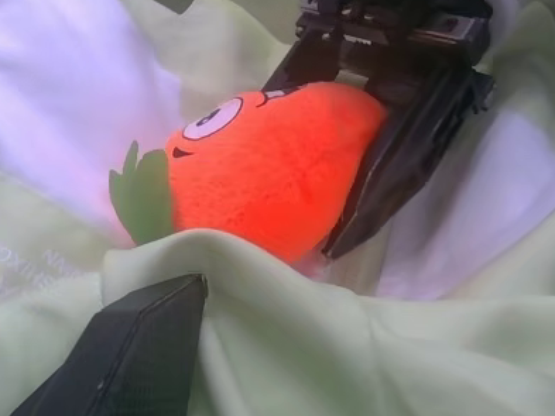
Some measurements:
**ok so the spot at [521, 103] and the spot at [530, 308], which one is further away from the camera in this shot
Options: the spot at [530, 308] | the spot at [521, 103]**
the spot at [521, 103]

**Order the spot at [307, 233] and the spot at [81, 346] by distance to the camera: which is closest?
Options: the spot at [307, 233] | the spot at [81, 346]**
the spot at [81, 346]

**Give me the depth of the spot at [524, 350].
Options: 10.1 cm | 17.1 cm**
10.1 cm

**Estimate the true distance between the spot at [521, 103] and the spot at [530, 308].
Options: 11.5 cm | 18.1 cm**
11.5 cm

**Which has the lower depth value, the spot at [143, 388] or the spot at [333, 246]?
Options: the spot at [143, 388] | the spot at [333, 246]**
the spot at [143, 388]

